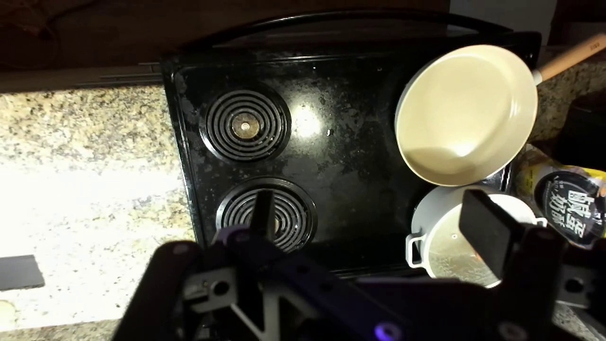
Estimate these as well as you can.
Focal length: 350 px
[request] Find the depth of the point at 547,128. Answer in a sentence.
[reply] The picture puts the point at 547,128 at a depth of 33.4 in.
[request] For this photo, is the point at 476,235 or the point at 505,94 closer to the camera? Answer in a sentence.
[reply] Between the point at 476,235 and the point at 505,94, the one more in the foreground is the point at 476,235.
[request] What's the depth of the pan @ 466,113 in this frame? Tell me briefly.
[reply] From the lens, the pan @ 466,113 is about 29.4 in away.
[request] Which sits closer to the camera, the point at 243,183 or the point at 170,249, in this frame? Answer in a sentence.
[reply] Measured from the camera, the closer of the point at 243,183 and the point at 170,249 is the point at 170,249.
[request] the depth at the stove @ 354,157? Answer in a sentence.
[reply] Seen from the camera, the stove @ 354,157 lies at a depth of 29.7 in.
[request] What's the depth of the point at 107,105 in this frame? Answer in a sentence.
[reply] The point at 107,105 lies at roughly 27.8 in from the camera.
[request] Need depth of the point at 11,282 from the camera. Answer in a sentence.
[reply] In this image, the depth of the point at 11,282 is roughly 32.8 in.
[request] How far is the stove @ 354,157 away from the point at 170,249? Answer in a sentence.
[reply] distance from the stove @ 354,157 to the point at 170,249 is roughly 26.3 in
